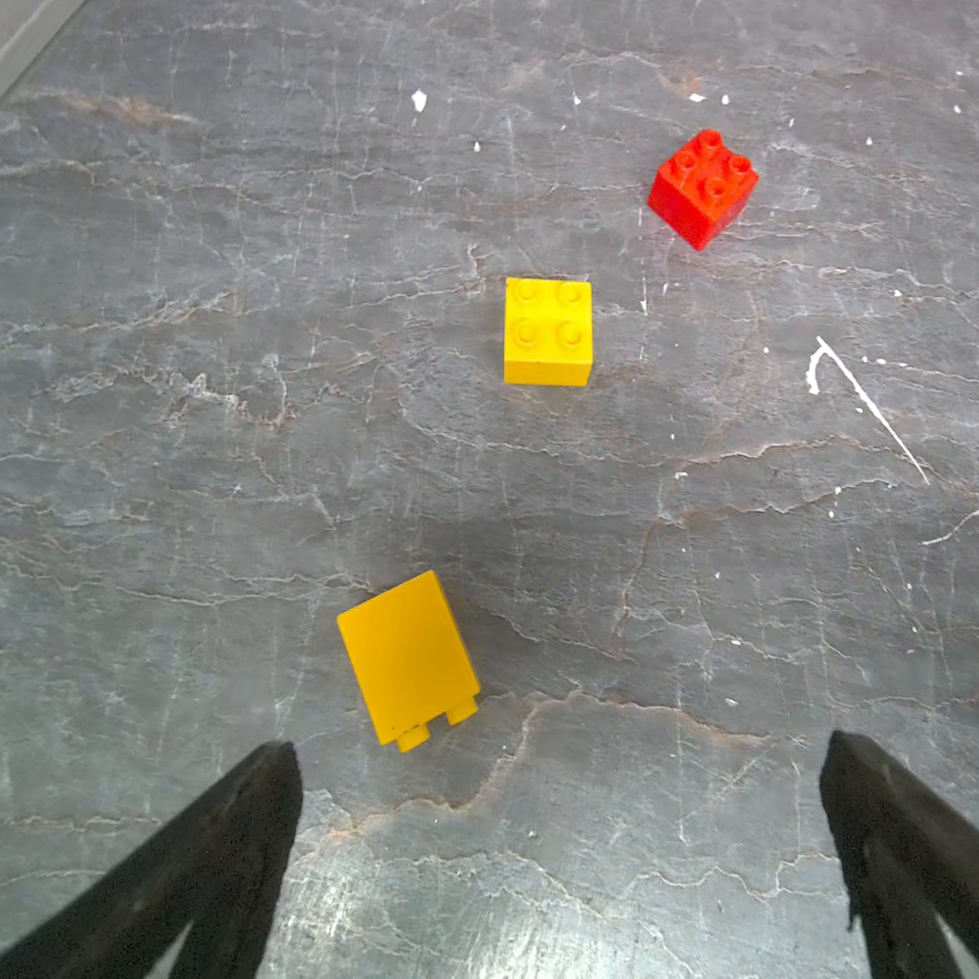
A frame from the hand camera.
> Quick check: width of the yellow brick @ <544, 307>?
0.031 m
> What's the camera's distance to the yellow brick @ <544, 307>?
0.200 m
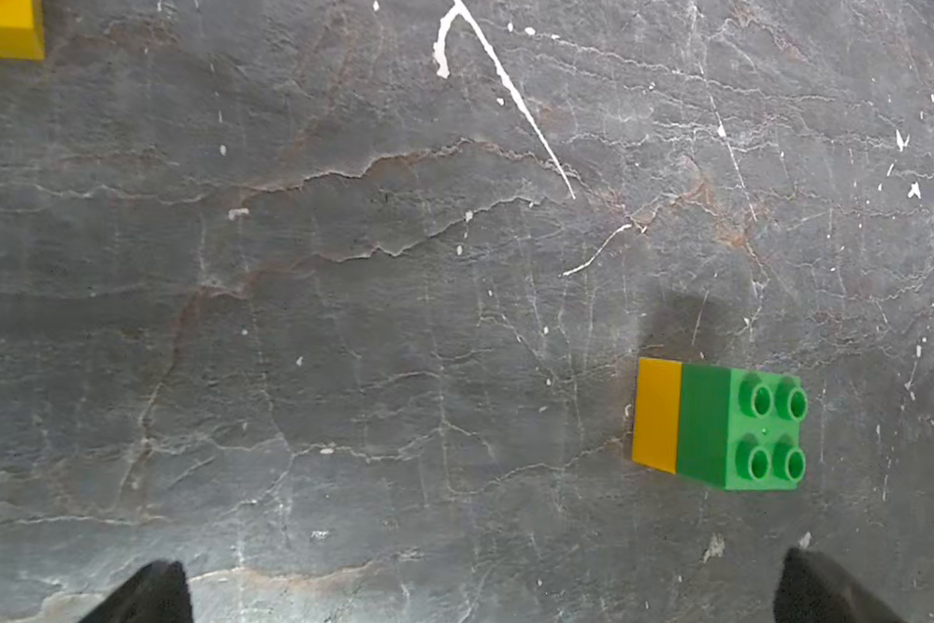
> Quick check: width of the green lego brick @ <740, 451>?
0.036 m
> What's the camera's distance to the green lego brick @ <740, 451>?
0.174 m
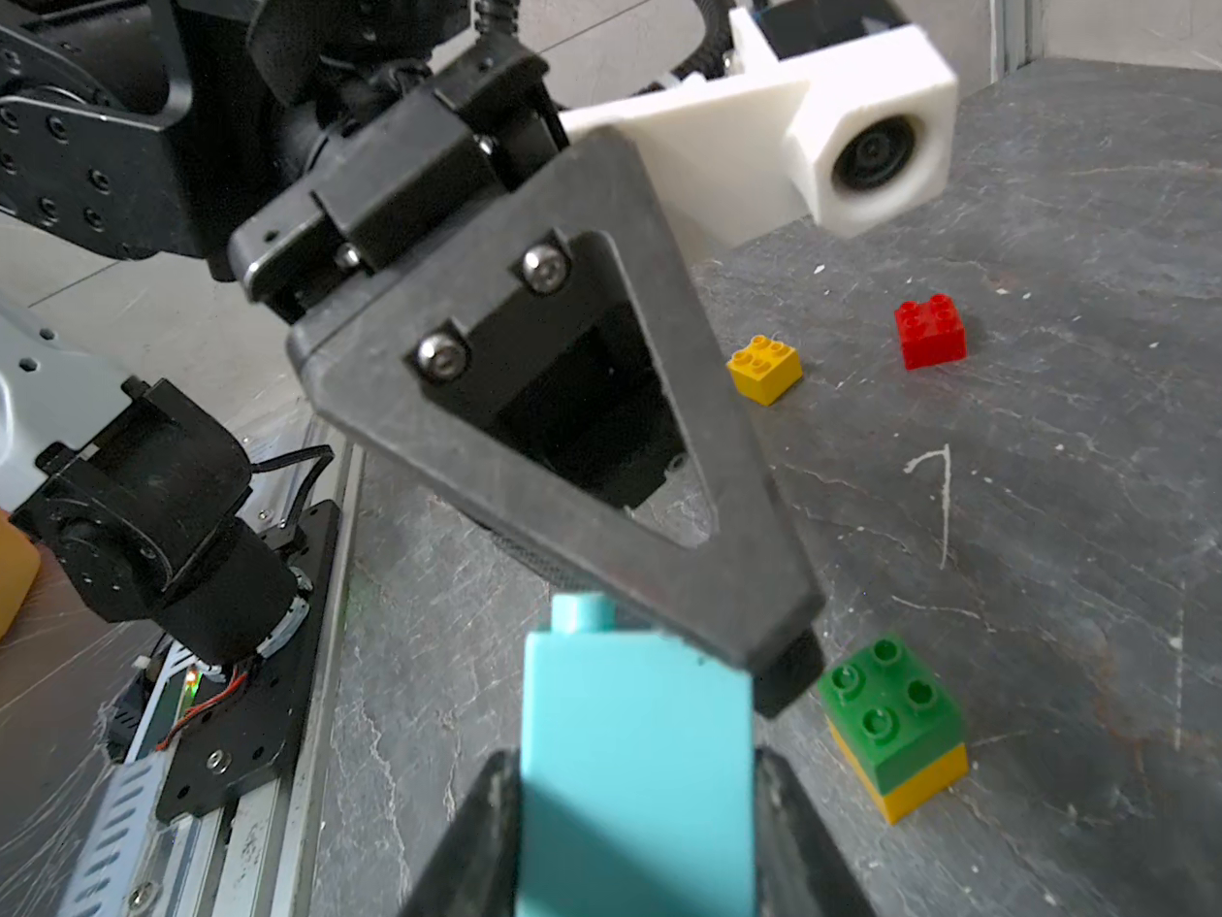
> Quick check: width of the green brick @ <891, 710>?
0.033 m
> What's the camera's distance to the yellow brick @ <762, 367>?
0.384 m
